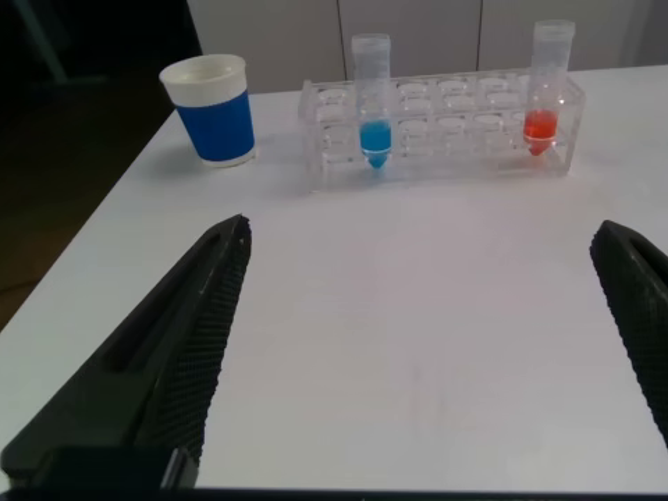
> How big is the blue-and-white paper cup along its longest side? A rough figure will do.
11 cm
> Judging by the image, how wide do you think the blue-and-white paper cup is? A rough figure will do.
6 cm
